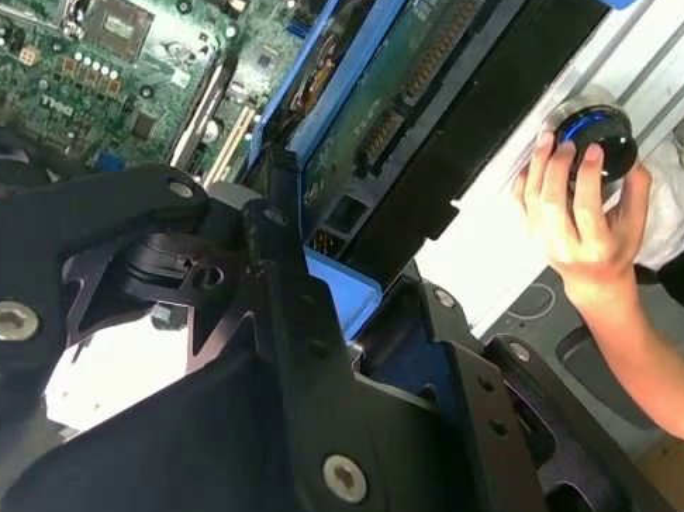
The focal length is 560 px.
### Do you know how wide the small square chip at pixel (117, 27) is (mm)?
About 40 millimeters.

